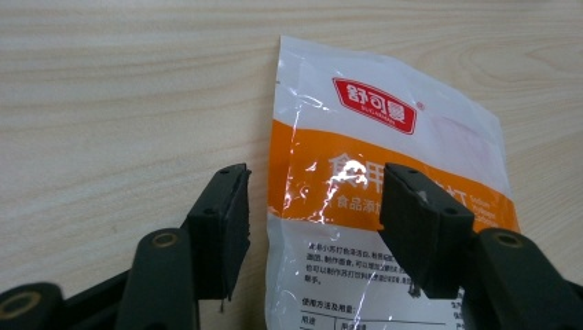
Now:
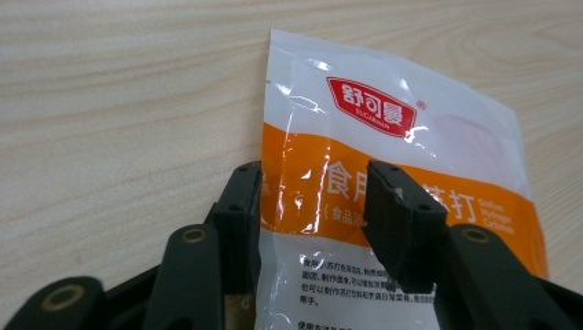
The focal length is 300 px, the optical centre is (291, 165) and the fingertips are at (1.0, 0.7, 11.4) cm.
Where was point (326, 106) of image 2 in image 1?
[332, 104]
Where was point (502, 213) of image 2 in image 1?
[488, 210]
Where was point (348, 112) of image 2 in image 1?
[354, 108]
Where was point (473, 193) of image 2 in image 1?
[465, 189]
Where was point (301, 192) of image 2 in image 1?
[306, 182]
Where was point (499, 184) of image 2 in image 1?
[486, 184]
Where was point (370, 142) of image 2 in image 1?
[375, 136]
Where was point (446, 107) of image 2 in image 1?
[441, 110]
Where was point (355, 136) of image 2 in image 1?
[360, 131]
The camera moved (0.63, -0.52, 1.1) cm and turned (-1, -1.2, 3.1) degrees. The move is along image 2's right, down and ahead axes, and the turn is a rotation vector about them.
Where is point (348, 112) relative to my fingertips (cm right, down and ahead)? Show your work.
Match in image 1: (354, 108)
Lens distortion: small, but the parallax is too slight for a reliable depth
Depth ≈ 11.5 cm
Right of the camera = (x − centre x) × depth / focal length = (348 − 291) × 11.5 / 300 = 2.2 cm
Down from the camera = (y − centre y) × depth / focal length = (112 − 165) × 11.5 / 300 = -2.0 cm
Offset = (right, down, depth) − fingertips = (2.2, -2.0, 11.5) − (1.0, 0.7, 11.4) = (1.2, -2.7, 0.1) cm
Would closing now pinch that exact spot? no
